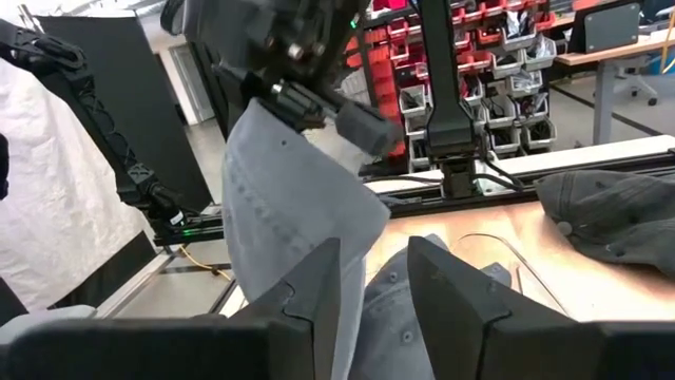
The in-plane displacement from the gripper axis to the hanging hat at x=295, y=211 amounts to 0.036 m left and 0.023 m down.
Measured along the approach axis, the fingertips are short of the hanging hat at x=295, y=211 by 0.082 m.
